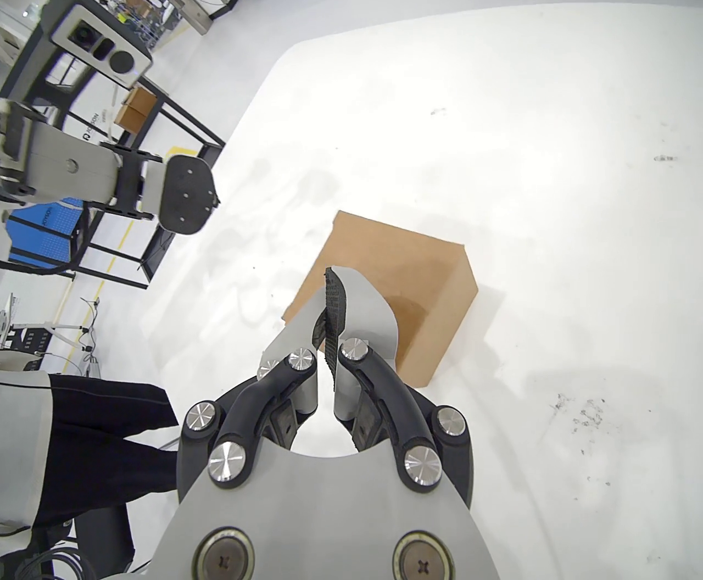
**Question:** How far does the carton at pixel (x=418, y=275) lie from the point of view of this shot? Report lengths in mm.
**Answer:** It's about 135 mm away.

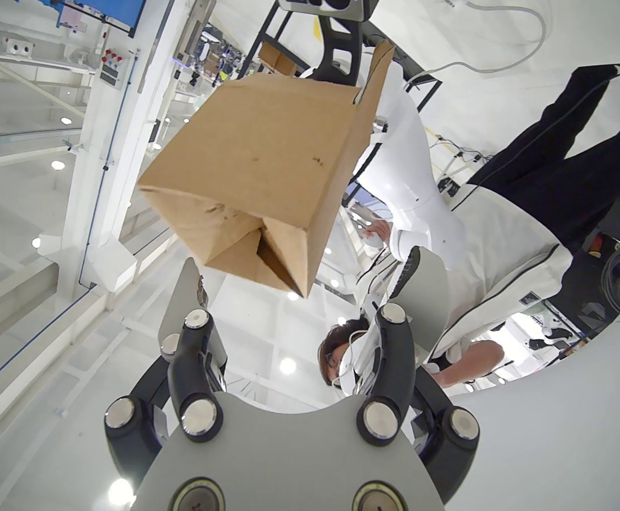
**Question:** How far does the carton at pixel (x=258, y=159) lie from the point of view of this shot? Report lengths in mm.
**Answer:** It's about 100 mm away.

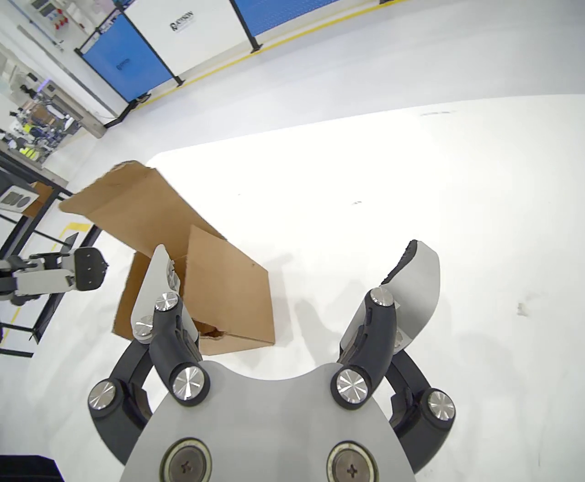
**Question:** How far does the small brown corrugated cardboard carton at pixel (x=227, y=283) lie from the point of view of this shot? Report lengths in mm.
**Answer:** It's about 183 mm away.

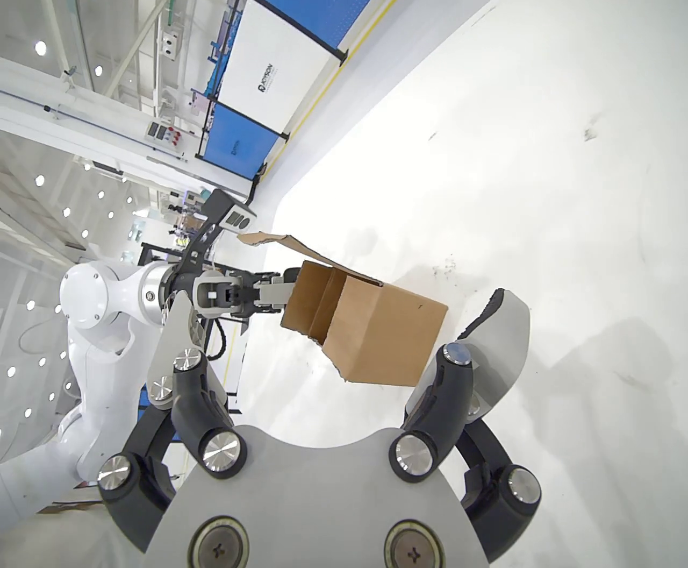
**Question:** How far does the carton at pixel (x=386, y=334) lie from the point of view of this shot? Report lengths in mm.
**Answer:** It's about 201 mm away.

